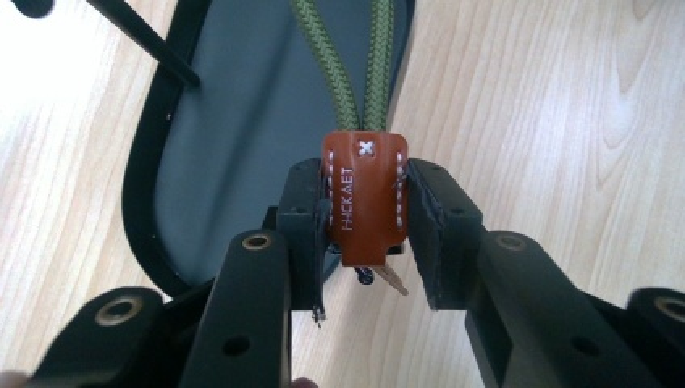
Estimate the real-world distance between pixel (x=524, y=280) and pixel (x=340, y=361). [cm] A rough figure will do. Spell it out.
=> twenty-one centimetres
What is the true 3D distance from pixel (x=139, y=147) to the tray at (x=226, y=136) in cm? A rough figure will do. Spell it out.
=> six centimetres
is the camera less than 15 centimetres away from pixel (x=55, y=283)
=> no
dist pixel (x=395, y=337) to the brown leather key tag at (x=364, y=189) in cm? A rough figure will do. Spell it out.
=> nineteen centimetres
